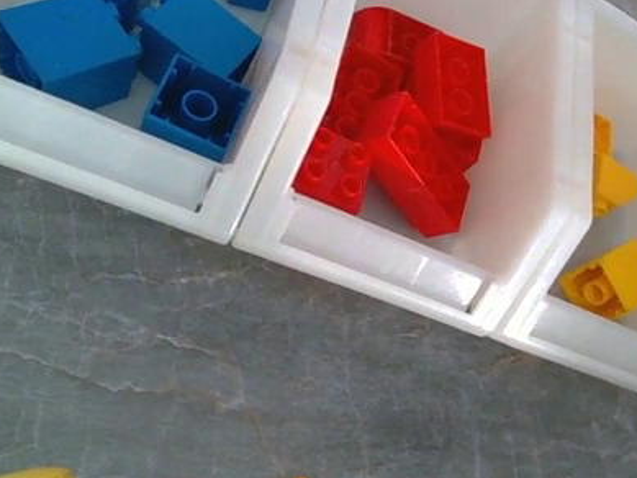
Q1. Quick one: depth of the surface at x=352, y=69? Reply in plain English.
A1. Estimated at 12.5 in.

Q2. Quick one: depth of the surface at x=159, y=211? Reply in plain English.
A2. Estimated at 9.5 in.

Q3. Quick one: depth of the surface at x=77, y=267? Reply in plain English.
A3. Estimated at 10.0 in.

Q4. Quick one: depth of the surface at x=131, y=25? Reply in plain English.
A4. Estimated at 11.2 in.

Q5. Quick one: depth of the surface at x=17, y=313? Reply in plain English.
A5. Estimated at 9.4 in.

